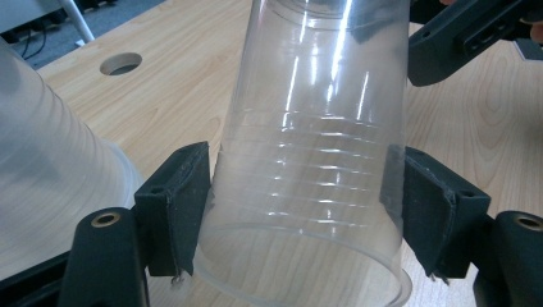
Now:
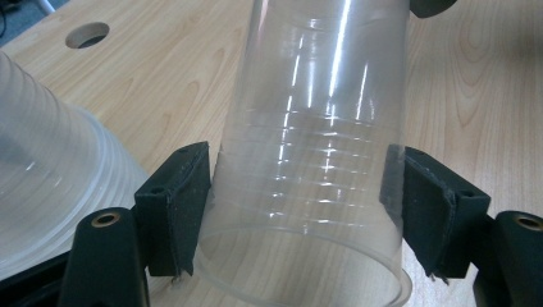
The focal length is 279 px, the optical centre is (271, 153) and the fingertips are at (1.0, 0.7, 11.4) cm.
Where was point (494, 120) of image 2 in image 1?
[514, 187]
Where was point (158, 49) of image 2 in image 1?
[185, 83]
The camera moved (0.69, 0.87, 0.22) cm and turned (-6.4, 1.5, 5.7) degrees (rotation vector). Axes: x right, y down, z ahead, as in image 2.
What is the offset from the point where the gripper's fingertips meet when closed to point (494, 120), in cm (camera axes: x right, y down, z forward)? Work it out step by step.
In image 1: (514, 187)
Lens distortion: small
Without the rotation = (514, 187) rotated by (6.4, -1.5, -5.7) degrees = (501, 132)
Shift in y = 132 − 120 = 12 px
Pixels from centre = 132 − 153 = -21 px
Depth = (focal length × move down − pixels from centre × move ahead) ÷ shift = (279 × 0.87 − (-21) × 0.22) ÷ 12 = (242.73 − (-4.62)) ÷ 12 = 247.35 ÷ 12 = 20.6 cm
Right of the camera ≈ 16.7 cm
Down from the camera ≈ -2.5 cm
From the fingertips = (right, down, depth) − fingertips = (16.7, -2.5, 20.6) − (1.0, 0.7, 11.4) = (15.7, -3.2, 9.2) cm
If I closed now, would that point be between the fingertips? no
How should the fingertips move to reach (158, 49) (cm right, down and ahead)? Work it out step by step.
In image 1: (185, 83)
Lens distortion: small
Without the rotation = (185, 83) rotated by (6.4, -1.5, -5.7) degrees = (165, 58)
Shift in y = 58 − 49 = 9 px, too small to triangulate
Depth ≈ 29.1 cm
Right of the camera ≈ -11.9 cm
Down from the camera ≈ -11.0 cm
From the fingertips = (right, down, depth) − fingertips = (-11.9, -11.0, 29.1) − (1.0, 0.7, 11.4) = (-12.9, -11.7, 17.7) cm
If I closed now, would that point be between the fingertips? no
